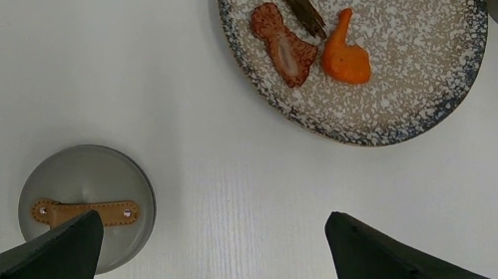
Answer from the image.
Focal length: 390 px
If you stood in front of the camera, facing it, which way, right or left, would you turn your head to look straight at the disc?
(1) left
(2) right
2
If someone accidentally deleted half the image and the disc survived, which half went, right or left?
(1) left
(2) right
2
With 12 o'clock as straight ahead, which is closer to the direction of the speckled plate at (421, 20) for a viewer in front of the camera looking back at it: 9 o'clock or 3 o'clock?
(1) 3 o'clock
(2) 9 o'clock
2
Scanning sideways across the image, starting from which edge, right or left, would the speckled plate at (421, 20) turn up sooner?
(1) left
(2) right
2
